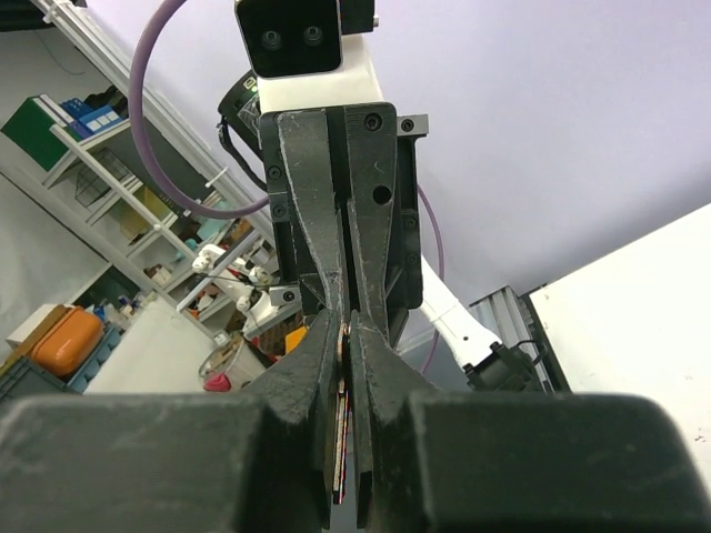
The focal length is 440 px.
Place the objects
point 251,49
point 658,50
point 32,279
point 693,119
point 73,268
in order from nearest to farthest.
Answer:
1. point 251,49
2. point 658,50
3. point 693,119
4. point 32,279
5. point 73,268

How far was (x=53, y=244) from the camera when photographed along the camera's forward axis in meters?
2.717

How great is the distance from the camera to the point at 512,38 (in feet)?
2.133

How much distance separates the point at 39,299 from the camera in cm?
248.2

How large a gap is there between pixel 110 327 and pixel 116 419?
298.2cm

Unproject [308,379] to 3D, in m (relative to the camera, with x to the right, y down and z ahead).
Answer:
(-0.009, 0.022, 0.085)

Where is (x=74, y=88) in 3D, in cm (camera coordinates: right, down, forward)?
(-190.9, -121.4, 296.7)

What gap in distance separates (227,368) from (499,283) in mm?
2301

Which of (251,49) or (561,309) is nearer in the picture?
(251,49)

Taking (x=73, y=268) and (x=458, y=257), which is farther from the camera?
(x=73, y=268)

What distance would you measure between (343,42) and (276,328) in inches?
60.32

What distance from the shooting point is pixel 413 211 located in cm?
21.5

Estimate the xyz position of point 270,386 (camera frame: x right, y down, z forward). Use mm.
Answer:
(-15, 23, 81)

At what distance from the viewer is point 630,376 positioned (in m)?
0.601

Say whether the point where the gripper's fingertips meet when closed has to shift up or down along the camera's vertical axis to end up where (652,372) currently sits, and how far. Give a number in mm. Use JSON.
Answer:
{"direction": "down", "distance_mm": 127}

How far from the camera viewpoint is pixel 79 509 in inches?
1.11

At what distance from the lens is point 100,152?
2.604m

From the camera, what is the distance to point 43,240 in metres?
2.678

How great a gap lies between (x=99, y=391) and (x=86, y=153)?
1301 mm

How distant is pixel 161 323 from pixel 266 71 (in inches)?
116.99

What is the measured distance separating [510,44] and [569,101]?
136 mm

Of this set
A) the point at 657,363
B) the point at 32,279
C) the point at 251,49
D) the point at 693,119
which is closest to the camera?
the point at 251,49

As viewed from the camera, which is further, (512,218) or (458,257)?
(458,257)

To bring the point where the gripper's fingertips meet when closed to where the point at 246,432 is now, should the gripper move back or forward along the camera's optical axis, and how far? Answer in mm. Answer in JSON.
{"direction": "back", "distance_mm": 114}

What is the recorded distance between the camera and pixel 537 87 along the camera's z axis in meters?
0.685

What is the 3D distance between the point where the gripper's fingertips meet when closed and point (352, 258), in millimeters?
38

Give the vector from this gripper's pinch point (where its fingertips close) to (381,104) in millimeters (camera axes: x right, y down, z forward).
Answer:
(15, -88, 39)
